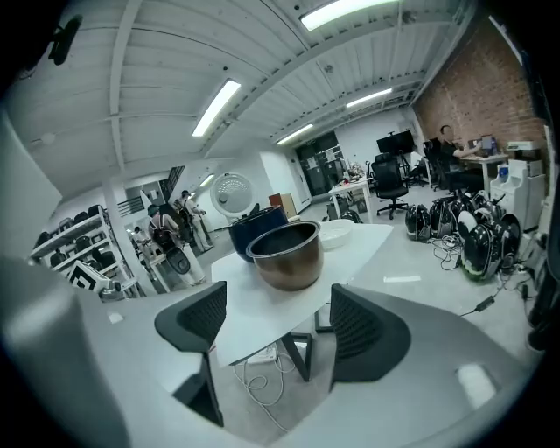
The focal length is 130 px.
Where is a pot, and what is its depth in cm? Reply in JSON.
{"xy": [286, 255], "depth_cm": 31.0}
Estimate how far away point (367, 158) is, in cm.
376.7
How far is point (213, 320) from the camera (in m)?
0.069
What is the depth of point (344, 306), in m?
0.064
